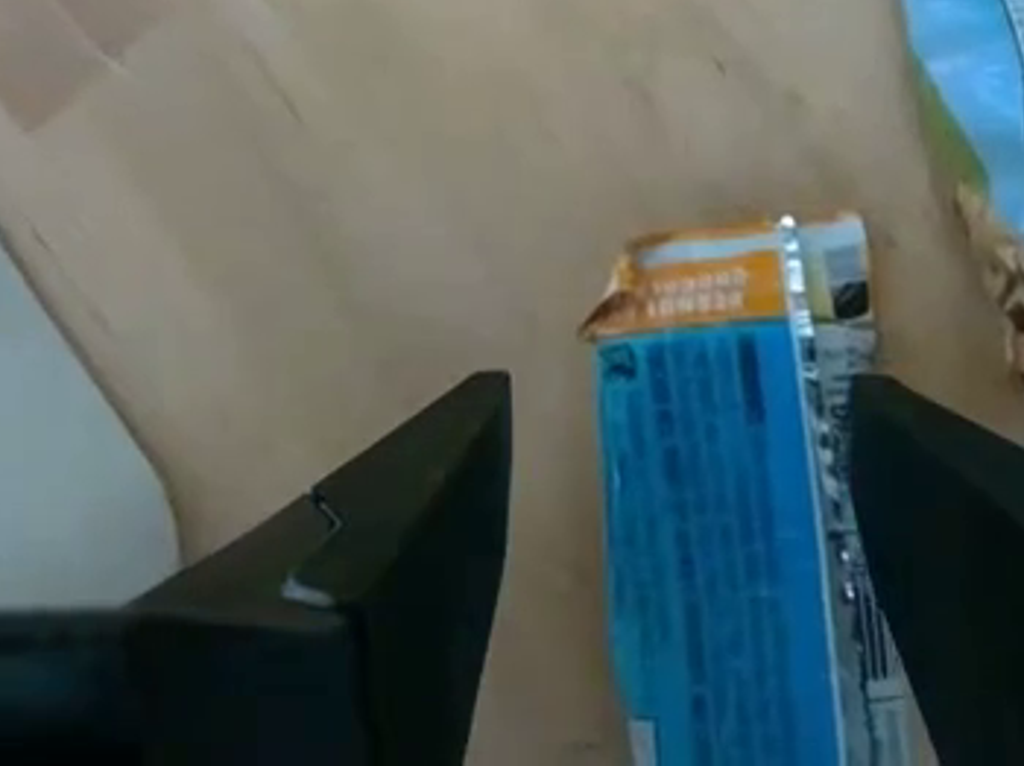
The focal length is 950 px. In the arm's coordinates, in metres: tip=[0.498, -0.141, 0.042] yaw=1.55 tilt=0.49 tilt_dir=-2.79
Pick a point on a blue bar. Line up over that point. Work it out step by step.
Blue bar: pixel (729, 480)
Spot straight below the gripper: (685, 410)
Error right in the picture ≈ 0.005 m
Error up in the picture ≈ -0.008 m
Picture right, in the arm's axes = (cos(yaw), sin(yaw)) = (cos(1.55), sin(1.55)) = (0.021, 1.000)
Picture up, in the arm's axes = (-sin(yaw), cos(yaw)) = (-1.000, 0.021)
Move = error right × picture right + error up × picture up = 0.005 × (0.021, 1.000) + (-0.008) × (-1.000, 0.021) = (0.008, 0.005) m
Goal = tip + move = (0.498, -0.141) + (0.008, 0.005) = (0.506, -0.136) m
Length of the move = √(0.008² + 0.005²) = 0.009 m
Lined up before moving (within 0.02 m)? 0.009 < 0.02, so yes
